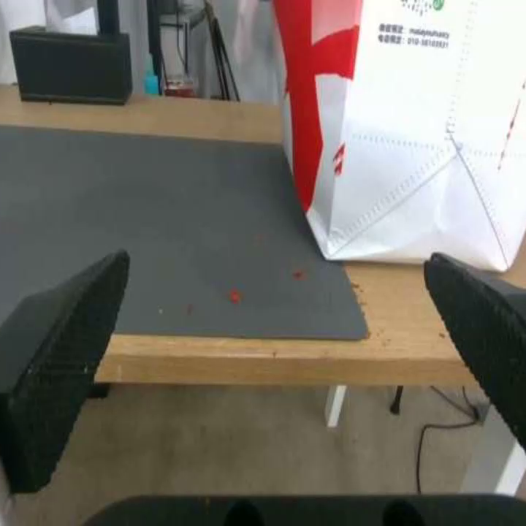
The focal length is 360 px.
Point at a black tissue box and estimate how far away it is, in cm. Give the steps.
Position in the image: (69, 66)
Edge pixels: (14, 62), (130, 68)
Apparent size = sqrt((130 - 14)**2 + (68 - 62)**2) = 116 px
Physical size ~ 21.5 cm
Distance = focal length * physical size / apparent size = 360 * 21.5 / 116 = 66.7 cm
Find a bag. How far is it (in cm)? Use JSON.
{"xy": [428, 131], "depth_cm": 29.8}
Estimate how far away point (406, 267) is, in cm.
35.2
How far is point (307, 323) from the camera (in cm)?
27.9
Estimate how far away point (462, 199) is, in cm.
31.7
